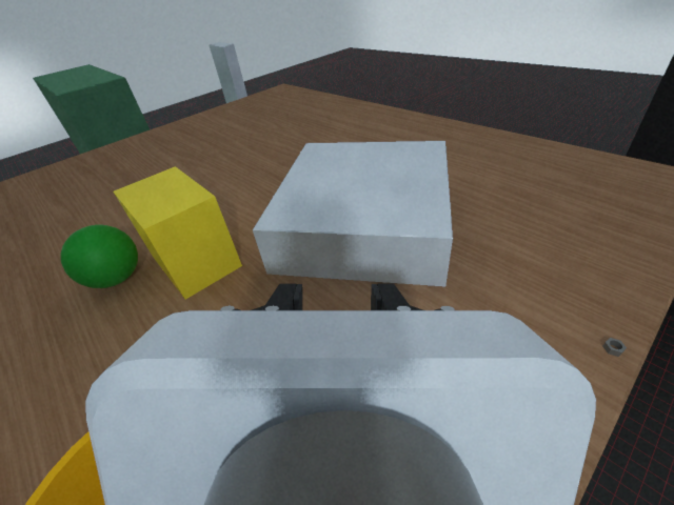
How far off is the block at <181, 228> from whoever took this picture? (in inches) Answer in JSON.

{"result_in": 10}

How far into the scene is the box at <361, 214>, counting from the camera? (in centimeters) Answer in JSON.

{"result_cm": 27}

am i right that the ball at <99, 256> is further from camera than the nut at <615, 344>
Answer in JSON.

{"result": true}

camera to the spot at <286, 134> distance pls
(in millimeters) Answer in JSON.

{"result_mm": 555}

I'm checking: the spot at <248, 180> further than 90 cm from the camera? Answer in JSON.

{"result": false}

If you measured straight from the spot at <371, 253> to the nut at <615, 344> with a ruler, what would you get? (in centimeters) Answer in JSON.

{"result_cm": 17}

